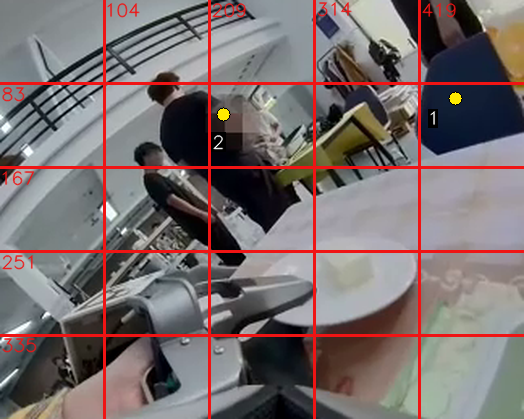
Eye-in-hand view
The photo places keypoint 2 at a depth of 1.449 meters.
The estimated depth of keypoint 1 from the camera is 0.525 meters.
